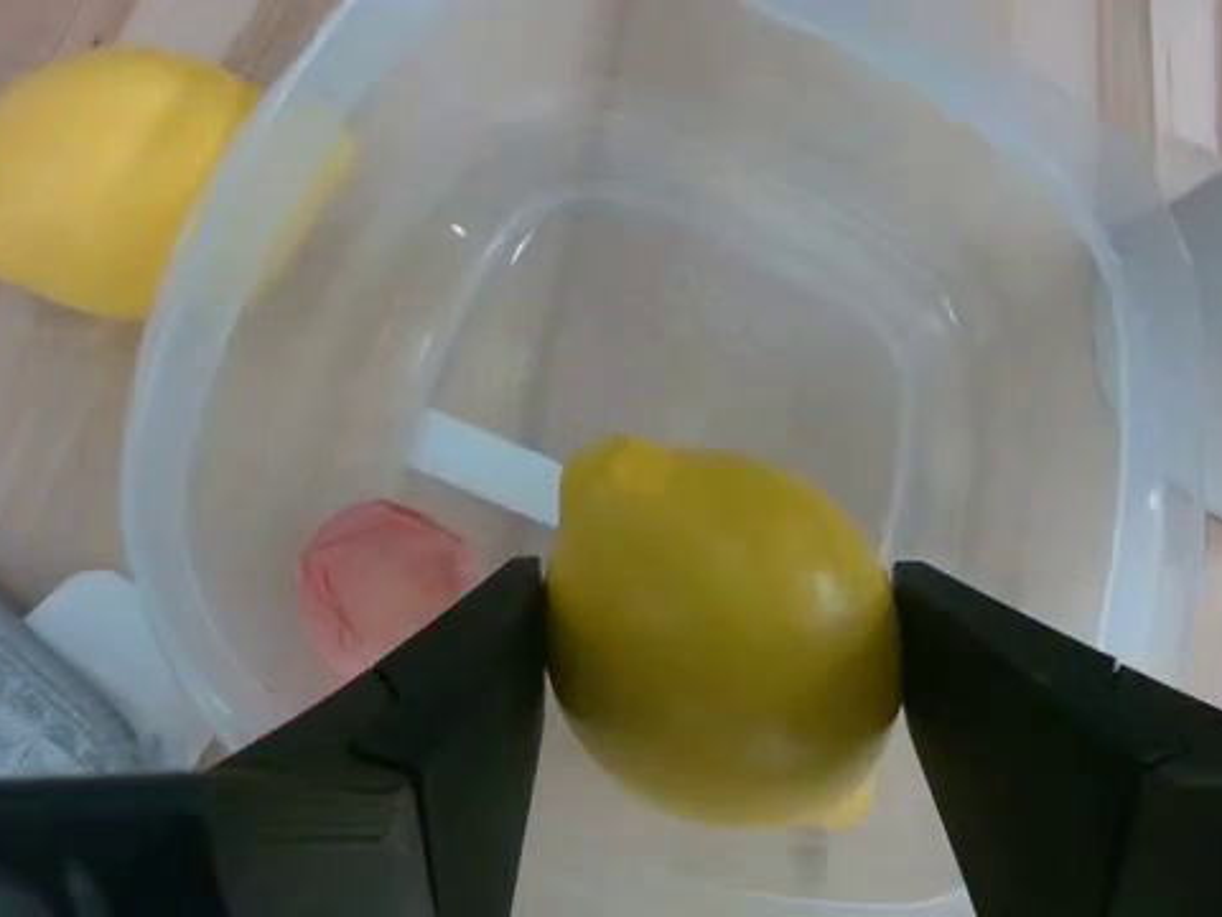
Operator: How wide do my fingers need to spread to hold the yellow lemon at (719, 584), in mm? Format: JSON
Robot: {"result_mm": 40}
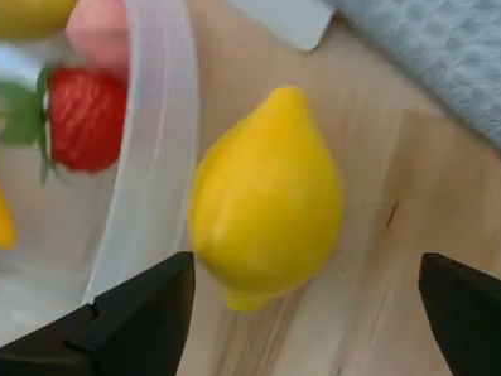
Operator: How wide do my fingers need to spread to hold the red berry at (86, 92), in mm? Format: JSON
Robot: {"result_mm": 21}
